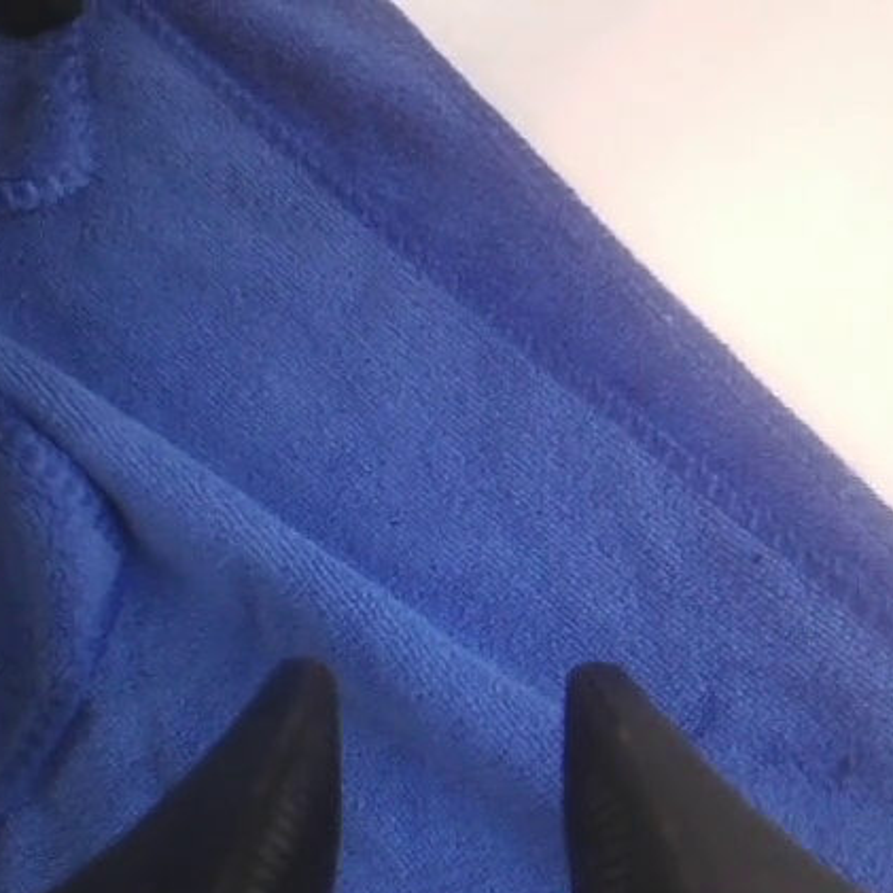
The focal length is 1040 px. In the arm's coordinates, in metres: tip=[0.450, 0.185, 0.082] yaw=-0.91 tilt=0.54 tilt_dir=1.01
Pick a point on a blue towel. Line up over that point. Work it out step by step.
Blue towel: pixel (202, 355)
Going straight down, the gripper lands at: (508, 721)
Gap right in the image ≈ -0.062 m
Gap up in the image ≈ 0.066 m
Image right, in the arm's axes = (cos(yaw), sin(yaw)) = (cos(-0.91), sin(-0.91)) = (0.614, -0.790)
Image up, in the arm's axes = (-sin(yaw), cos(yaw)) = (0.790, 0.614)
Move = gap right · image right + gap up · image up = -0.062 · (0.614, -0.790) + 0.066 · (0.790, 0.614) = (0.014, 0.090) m
Goal = tip + move = (0.450, 0.185) + (0.014, 0.090) = (0.464, 0.275) m
Distance to move = √(0.014² + 0.090²) = 0.091 m
Lined up already (within 0.02 m)? 0.091 ≥ 0.02, so no
